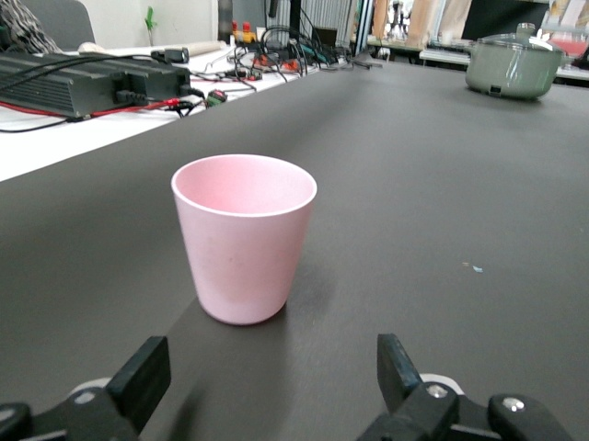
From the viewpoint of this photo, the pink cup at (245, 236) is 0.17 m away.
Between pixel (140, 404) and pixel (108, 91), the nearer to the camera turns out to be pixel (140, 404).
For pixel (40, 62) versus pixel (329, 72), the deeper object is pixel (329, 72).
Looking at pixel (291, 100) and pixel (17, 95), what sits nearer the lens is pixel (17, 95).
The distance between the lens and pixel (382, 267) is 0.27 m.
